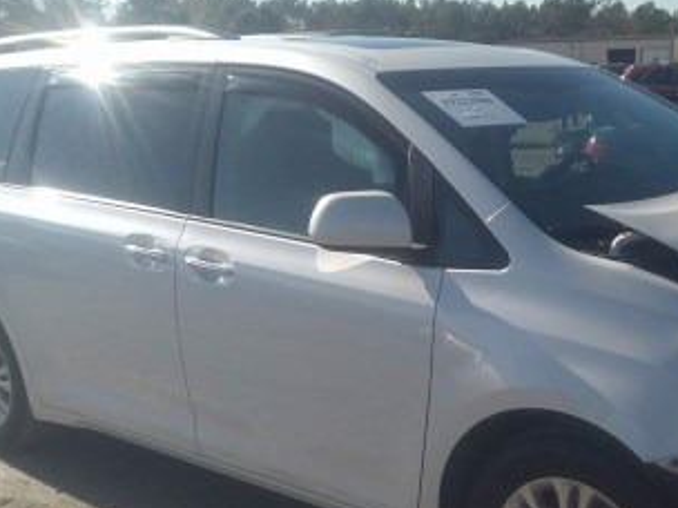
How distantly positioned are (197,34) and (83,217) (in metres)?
1.17

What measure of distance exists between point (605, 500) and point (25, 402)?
321 centimetres

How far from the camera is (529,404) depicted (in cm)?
317

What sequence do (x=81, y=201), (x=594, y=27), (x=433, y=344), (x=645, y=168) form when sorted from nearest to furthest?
1. (x=433, y=344)
2. (x=645, y=168)
3. (x=81, y=201)
4. (x=594, y=27)

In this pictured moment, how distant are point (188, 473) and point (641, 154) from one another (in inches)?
102

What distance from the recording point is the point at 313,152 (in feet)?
13.3

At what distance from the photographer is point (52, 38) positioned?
587cm

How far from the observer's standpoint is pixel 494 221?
344cm

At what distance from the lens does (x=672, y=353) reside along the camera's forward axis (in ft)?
9.74

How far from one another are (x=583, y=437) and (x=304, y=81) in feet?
5.71

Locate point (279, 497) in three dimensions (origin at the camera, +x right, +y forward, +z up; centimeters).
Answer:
(-26, 487, -109)

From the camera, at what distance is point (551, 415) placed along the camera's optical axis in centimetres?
316

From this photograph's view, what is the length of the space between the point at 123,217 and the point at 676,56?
48617mm

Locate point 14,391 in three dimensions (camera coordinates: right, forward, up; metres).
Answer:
(-1.55, 5.33, -0.66)

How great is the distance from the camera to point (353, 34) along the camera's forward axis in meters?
5.22

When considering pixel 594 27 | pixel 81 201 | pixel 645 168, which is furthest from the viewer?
pixel 594 27

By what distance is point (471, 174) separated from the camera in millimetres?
3552

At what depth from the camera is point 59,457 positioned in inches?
218

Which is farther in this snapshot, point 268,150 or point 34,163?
point 34,163

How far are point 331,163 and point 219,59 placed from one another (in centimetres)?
76

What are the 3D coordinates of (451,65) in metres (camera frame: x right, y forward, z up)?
(0.43, 4.20, 0.71)

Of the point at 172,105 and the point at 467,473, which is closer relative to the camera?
the point at 467,473

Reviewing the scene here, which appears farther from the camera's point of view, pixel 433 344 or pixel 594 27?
pixel 594 27
